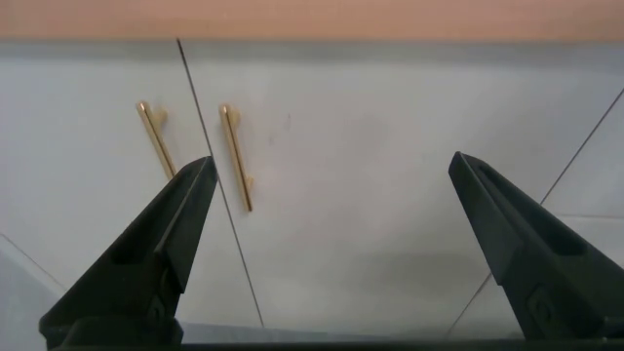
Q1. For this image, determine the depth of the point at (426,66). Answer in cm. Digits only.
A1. 26.6

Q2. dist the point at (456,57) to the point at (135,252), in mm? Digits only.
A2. 271

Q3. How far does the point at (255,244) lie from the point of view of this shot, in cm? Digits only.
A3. 50.0

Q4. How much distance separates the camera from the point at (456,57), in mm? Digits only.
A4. 259

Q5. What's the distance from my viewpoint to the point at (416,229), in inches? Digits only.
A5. 17.6

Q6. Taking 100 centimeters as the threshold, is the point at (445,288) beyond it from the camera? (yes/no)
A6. no

